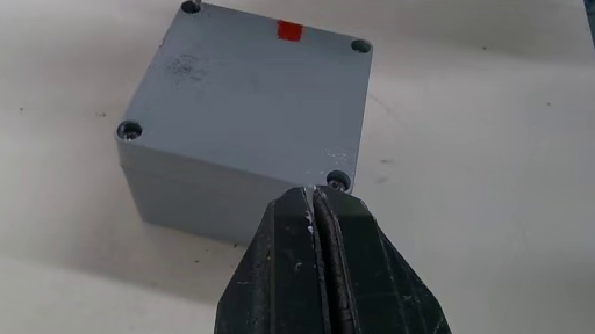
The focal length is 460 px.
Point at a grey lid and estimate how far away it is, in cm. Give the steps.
Pixel: (244, 96)
Edge pixels: (147, 70), (361, 119)
Size in the image = √((361 − 147)² + (119 − 70)²) = 220 px
True size ≈ 7.2 cm
Depth = focal length × true size ÷ size in the image = 460 × 7.2 ÷ 220 = 15.1 cm
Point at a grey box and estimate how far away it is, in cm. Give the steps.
Pixel: (192, 198)
Edge pixels: (130, 103), (357, 154)
Size in the image = √((357 − 130)² + (154 − 103)²) = 233 px
True size ≈ 7.2 cm
Depth = focal length × true size ÷ size in the image = 460 × 7.2 ÷ 233 = 14.2 cm
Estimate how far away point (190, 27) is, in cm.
16.3
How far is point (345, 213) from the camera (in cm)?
7.7
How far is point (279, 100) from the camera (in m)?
0.149
